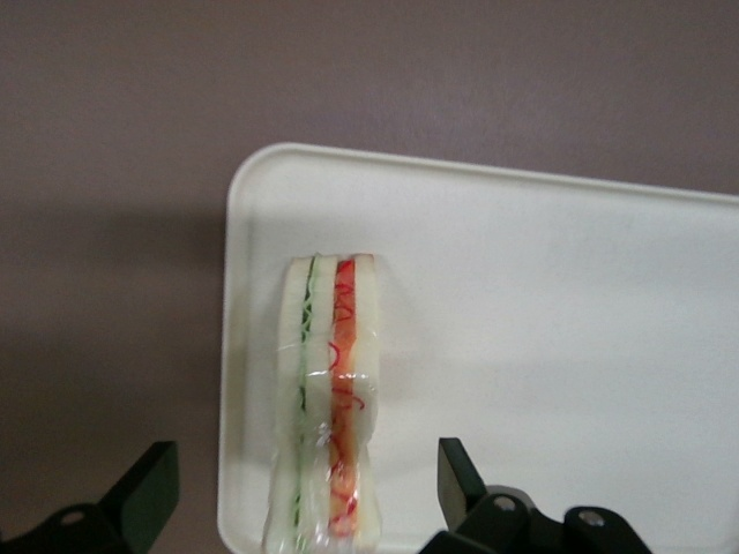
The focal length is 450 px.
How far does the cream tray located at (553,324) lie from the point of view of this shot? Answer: ~27.6 cm
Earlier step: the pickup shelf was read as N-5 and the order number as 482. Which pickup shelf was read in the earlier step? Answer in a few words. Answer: Shelf N-5
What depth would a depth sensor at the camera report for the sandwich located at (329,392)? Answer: ~19.1 cm
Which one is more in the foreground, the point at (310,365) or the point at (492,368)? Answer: the point at (310,365)
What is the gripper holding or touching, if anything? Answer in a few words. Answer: Nothing
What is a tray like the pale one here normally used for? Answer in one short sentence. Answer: It is used for holding or carrying items such as food.
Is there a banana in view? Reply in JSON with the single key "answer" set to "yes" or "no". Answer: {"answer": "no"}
